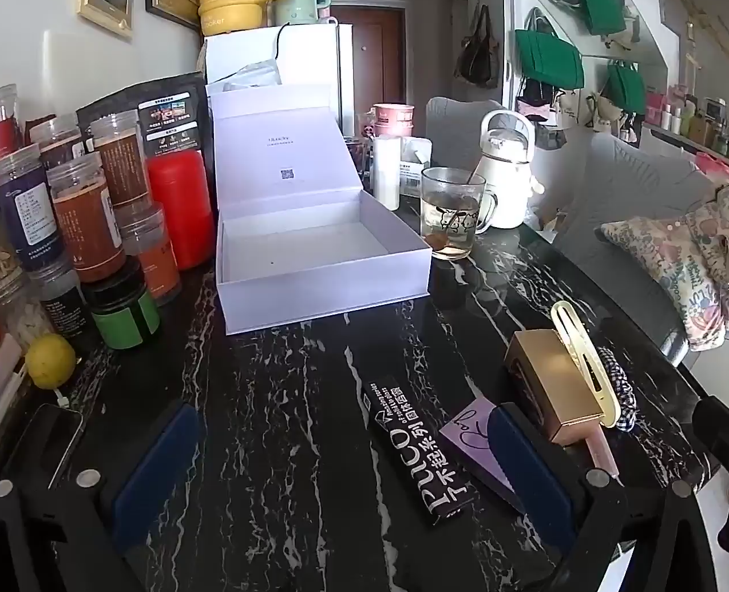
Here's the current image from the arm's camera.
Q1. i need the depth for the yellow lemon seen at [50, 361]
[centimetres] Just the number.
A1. 22.7

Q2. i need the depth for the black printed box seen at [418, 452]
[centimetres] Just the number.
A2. 21.0

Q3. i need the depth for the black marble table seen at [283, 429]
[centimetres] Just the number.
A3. 24.3

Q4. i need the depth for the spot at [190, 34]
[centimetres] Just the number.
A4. 91.1

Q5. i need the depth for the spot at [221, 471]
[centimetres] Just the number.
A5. 20.9

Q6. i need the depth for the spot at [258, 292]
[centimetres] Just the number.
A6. 31.8

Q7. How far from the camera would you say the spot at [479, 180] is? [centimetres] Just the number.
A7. 43.6

